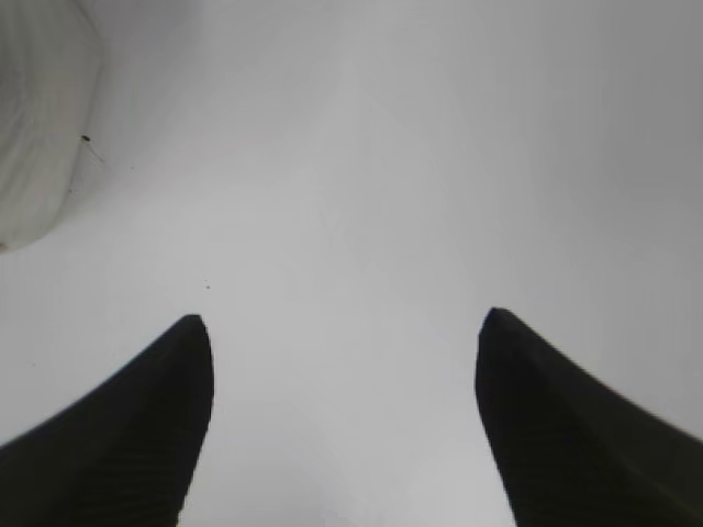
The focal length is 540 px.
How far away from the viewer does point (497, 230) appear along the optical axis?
294 mm

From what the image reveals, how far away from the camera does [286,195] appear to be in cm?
28.2

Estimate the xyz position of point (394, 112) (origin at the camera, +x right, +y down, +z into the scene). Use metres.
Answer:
(0.021, -0.069, 0.283)

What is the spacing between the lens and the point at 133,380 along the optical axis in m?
0.090

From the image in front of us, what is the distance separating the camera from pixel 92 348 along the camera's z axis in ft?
0.919

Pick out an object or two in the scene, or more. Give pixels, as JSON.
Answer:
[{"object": "bag", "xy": [38, 121]}]

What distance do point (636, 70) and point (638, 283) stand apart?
11.7cm

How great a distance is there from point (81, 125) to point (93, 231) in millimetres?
52

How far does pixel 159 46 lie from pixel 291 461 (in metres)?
0.227

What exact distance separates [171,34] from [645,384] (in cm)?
32.2

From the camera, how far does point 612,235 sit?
11.86 inches

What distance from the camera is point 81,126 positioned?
265 millimetres

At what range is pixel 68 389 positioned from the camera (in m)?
0.281

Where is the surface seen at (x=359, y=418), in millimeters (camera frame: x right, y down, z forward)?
(3, 97, 297)

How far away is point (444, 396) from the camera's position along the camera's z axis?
0.988 feet
